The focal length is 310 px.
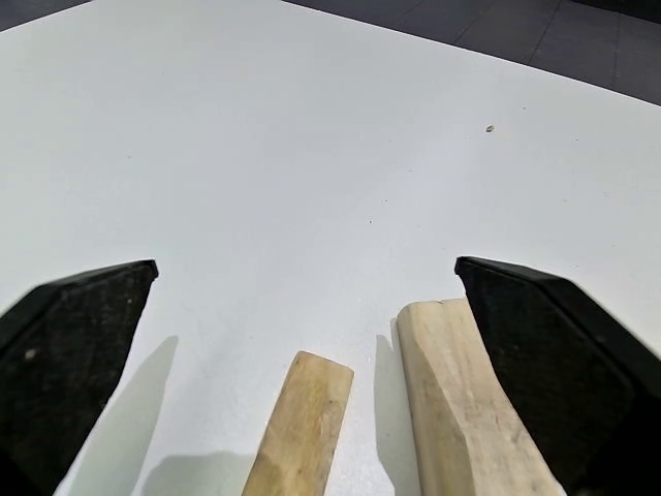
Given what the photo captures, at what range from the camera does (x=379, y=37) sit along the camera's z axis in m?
0.335

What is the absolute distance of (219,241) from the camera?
0.572ft

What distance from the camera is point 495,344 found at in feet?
0.259

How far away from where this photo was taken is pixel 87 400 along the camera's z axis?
6.8 centimetres

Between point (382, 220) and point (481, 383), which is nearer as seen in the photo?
point (481, 383)

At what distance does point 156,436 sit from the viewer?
11.8 centimetres

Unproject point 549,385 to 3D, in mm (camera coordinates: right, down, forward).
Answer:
(44, 25, 62)

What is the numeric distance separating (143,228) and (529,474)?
0.676 ft

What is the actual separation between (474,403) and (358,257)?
0.086 meters

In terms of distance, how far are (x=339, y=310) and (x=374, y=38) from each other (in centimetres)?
32.0

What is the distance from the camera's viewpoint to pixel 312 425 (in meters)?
0.115

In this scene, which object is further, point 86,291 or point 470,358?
point 470,358

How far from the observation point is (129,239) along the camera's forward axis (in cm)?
17.4

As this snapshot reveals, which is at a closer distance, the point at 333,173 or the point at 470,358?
the point at 470,358

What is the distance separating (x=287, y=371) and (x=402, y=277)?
2.96 inches

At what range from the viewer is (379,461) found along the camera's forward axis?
0.115 meters

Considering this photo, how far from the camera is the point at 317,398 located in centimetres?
12.1

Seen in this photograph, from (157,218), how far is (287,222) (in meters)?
0.076

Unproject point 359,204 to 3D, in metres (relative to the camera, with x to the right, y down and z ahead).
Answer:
(0.022, -0.035, 0.196)

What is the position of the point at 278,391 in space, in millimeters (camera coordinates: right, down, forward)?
(-19, 54, 128)

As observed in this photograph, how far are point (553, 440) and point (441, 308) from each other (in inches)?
3.22

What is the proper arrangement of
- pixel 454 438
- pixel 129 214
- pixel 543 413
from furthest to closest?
pixel 129 214
pixel 454 438
pixel 543 413

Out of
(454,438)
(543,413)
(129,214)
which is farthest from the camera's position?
(129,214)
